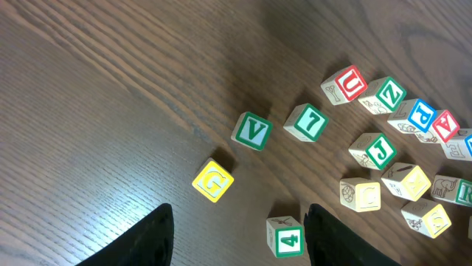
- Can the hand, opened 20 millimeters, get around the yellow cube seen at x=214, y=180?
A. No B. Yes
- A.
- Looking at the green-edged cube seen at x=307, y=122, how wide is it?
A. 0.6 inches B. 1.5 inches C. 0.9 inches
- B.
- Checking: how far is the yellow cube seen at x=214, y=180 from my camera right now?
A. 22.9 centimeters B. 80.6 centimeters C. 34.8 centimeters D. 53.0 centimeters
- A.
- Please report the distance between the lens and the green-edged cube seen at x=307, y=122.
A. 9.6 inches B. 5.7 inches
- A.
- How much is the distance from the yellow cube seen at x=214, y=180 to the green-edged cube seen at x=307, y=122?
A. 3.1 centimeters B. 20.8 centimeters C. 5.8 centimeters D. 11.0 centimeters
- D.
